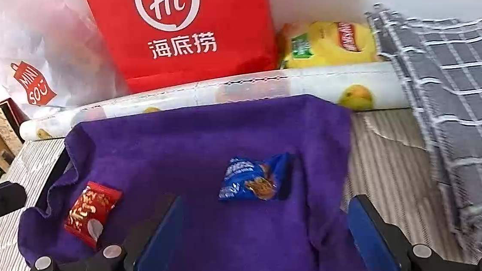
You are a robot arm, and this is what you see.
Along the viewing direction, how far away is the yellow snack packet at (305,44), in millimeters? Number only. 342
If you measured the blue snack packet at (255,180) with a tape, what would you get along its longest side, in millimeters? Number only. 57
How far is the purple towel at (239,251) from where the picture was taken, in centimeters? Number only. 20.4
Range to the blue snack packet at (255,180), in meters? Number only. 0.237
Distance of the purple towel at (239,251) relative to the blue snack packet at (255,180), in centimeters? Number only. 6.7
